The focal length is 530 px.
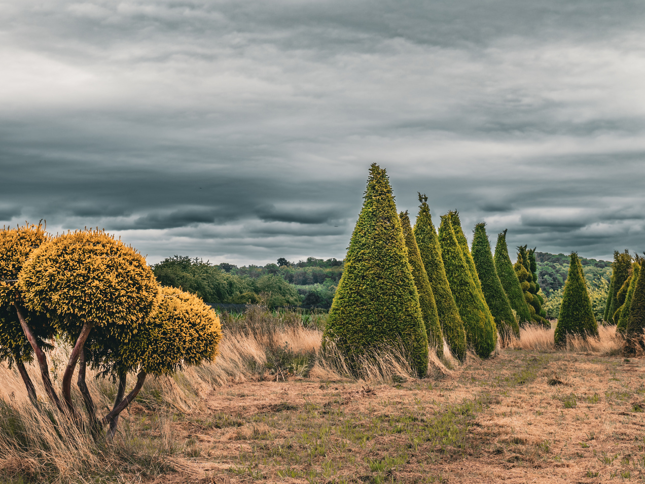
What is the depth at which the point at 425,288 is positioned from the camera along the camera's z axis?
13.2m

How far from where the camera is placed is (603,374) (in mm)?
12974

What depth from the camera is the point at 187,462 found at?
5551mm

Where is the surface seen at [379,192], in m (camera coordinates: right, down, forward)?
(1.30, -1.13, 12.27)

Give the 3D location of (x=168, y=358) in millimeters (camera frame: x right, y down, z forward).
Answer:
(-1622, 1227, 5486)

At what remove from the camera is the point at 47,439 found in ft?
17.1

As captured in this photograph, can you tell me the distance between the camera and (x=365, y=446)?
655 cm

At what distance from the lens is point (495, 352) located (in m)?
16.8

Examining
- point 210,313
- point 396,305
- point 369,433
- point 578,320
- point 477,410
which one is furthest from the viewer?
point 578,320

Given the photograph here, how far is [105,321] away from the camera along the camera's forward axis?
195 inches

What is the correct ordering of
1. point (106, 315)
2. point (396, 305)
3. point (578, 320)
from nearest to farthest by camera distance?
1. point (106, 315)
2. point (396, 305)
3. point (578, 320)

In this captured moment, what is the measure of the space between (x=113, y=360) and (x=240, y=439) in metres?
1.97

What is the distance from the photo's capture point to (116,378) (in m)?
7.95

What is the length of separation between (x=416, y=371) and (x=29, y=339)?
8158 mm

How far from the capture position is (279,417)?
8015 mm

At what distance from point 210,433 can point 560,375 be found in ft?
29.7

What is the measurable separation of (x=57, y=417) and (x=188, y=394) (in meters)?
3.66

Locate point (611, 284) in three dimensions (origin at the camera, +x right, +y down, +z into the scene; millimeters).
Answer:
(14364, 2155, 27058)

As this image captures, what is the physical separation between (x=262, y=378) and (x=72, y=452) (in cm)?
665

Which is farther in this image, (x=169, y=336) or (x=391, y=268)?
(x=391, y=268)

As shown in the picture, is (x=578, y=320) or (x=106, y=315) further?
(x=578, y=320)

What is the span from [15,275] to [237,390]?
562 centimetres

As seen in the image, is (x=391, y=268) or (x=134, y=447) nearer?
(x=134, y=447)
